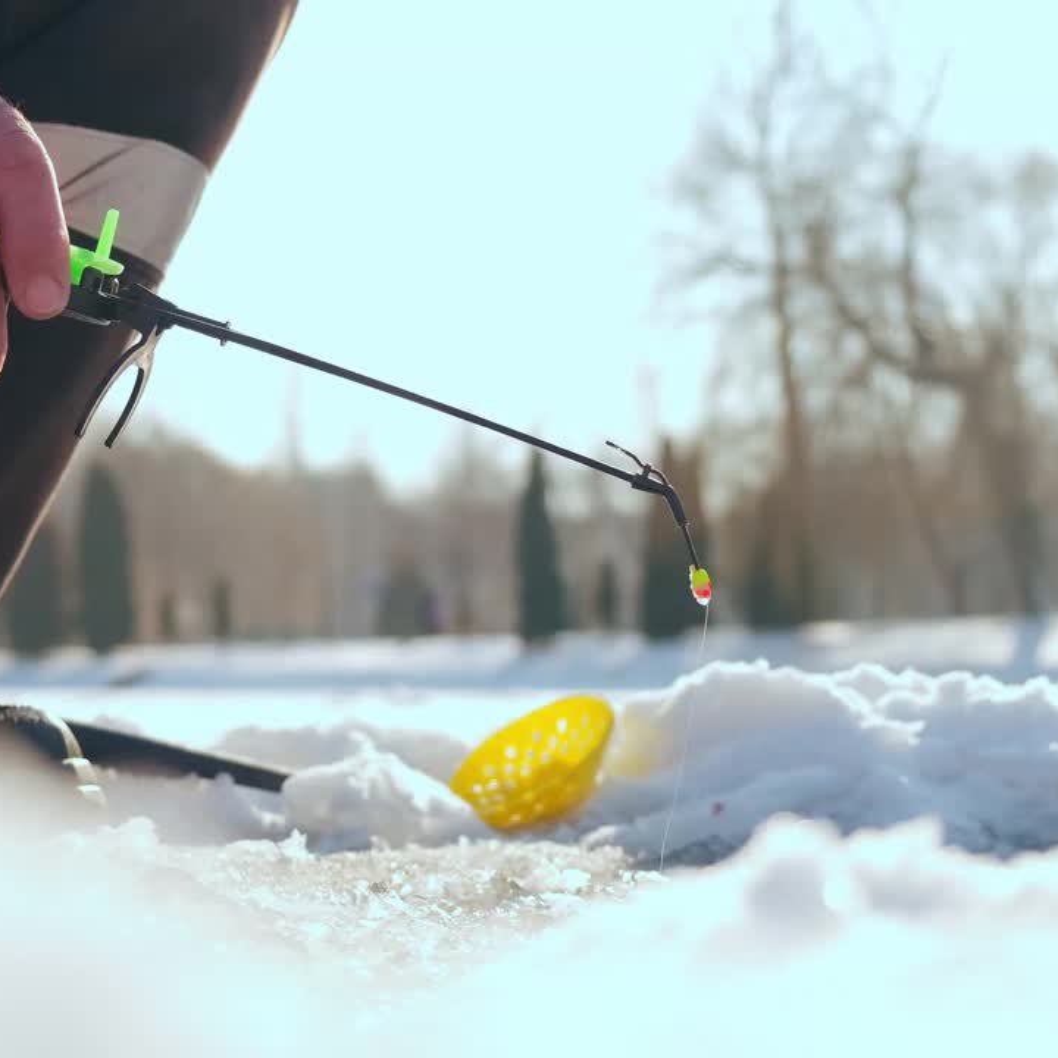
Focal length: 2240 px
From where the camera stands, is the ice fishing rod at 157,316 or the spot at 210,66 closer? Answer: Going with the ice fishing rod at 157,316.
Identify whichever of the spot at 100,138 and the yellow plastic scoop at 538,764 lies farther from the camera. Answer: The yellow plastic scoop at 538,764 is farther.
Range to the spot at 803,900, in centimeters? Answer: Roughly 72.3 cm from the viewpoint.
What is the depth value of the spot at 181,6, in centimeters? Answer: 112.6 cm.
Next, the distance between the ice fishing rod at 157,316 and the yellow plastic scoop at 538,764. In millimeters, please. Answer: Around 463 mm, point to point.
